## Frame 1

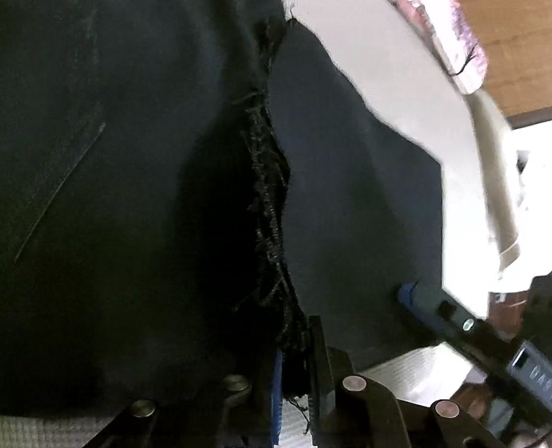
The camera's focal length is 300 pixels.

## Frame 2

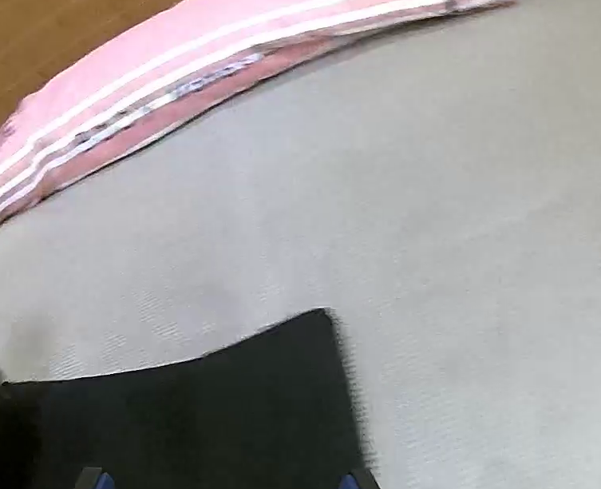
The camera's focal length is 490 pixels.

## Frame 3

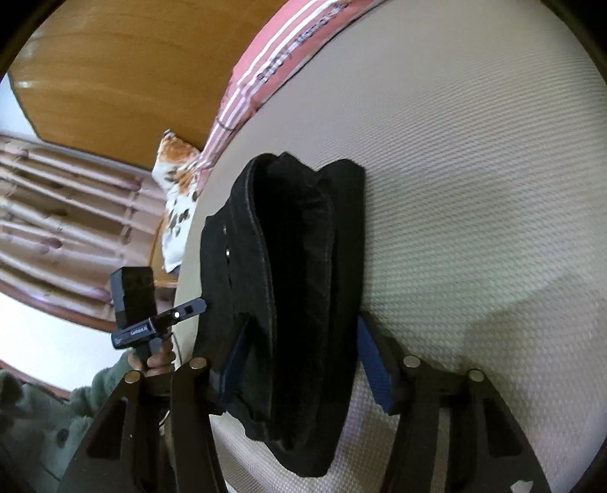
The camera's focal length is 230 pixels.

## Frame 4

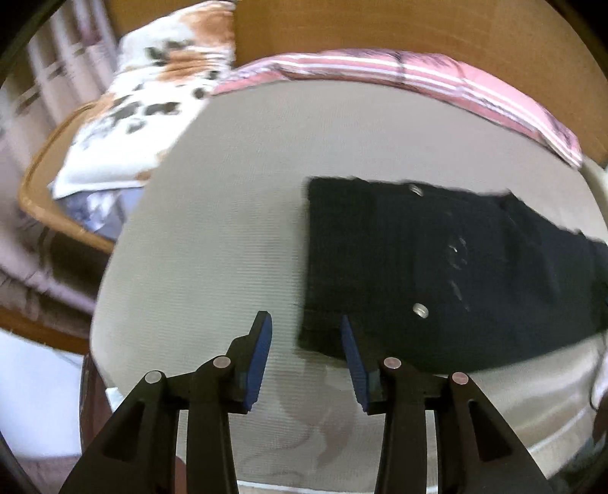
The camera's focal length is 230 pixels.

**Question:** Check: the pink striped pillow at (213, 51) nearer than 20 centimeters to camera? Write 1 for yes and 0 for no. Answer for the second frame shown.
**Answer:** 0

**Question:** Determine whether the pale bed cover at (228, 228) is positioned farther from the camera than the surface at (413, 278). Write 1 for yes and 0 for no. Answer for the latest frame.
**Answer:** 1

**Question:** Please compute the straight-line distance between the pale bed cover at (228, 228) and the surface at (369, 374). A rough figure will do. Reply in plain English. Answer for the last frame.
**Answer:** Roughly 22 centimeters in a straight line.

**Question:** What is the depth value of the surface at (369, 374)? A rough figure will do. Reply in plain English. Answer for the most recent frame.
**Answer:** Its depth is about 7 centimeters.

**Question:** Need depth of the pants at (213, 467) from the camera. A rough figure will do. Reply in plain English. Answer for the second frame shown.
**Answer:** 22 centimeters from the camera.

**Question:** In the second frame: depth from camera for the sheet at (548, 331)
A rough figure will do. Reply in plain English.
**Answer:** Maybe 21 centimeters.

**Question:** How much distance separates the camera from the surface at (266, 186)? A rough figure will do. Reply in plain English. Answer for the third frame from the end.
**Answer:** Somewhere near 36 centimeters.

